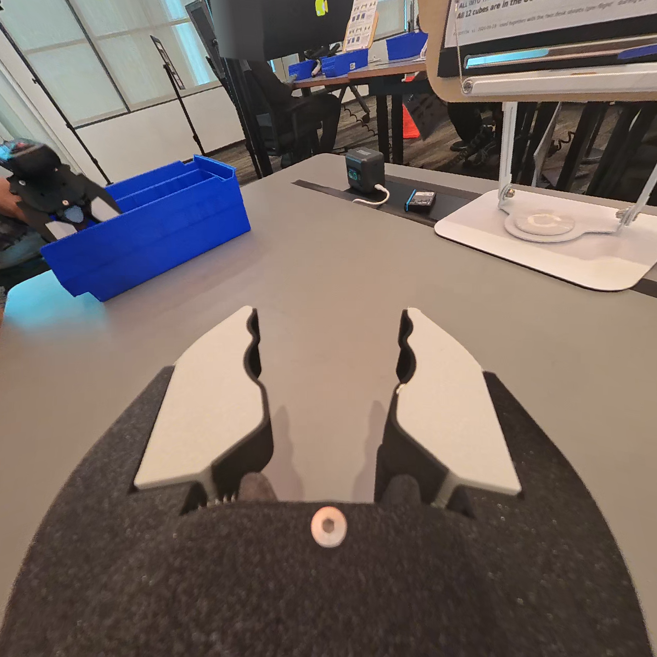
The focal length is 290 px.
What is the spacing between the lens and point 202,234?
0.473 meters

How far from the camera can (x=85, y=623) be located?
0.039 meters

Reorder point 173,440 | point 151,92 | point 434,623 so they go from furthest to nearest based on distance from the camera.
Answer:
point 151,92, point 173,440, point 434,623

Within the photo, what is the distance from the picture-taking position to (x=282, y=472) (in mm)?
215

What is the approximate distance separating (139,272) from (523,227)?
1.800ft

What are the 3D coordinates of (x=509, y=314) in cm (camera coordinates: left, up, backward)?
(-17.7, 1.4, -27.8)

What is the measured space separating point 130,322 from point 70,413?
0.134 metres

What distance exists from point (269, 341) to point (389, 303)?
141 millimetres

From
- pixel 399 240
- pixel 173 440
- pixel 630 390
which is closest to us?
pixel 173 440

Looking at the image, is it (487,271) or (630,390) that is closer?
(630,390)

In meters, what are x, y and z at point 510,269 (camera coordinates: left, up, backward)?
(-0.207, 0.068, -0.322)

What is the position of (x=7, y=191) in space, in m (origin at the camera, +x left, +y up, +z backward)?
(0.419, 0.180, -0.379)

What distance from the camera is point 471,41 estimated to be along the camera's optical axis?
0.285 meters

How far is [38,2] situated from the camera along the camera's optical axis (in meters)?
3.028

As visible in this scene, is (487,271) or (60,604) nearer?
(60,604)

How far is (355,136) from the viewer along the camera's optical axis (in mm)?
3792

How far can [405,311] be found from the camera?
0.402 feet

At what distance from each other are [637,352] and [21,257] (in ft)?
8.666

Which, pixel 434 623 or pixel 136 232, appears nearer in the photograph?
pixel 434 623

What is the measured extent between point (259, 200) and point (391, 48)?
208.7 centimetres

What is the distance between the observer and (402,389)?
0.083m

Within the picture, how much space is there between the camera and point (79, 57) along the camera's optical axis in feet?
10.987

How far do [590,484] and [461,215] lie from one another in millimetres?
357
